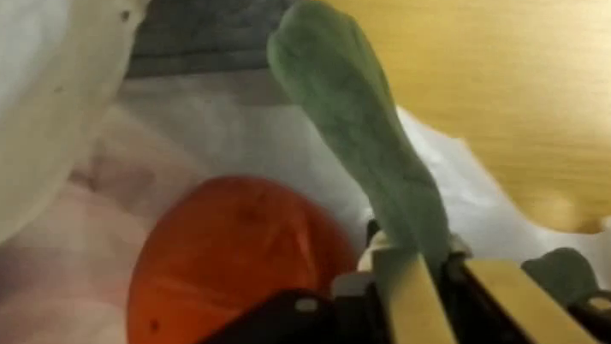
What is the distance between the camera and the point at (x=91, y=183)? 9.4 inches
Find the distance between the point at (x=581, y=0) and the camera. 8.6 inches
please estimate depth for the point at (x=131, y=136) 9.2 inches
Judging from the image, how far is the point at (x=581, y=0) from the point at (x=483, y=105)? 1.9 inches
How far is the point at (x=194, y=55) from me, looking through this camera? 8.2 inches
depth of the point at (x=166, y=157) 9.3 inches
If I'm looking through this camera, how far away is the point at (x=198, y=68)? 8.3 inches
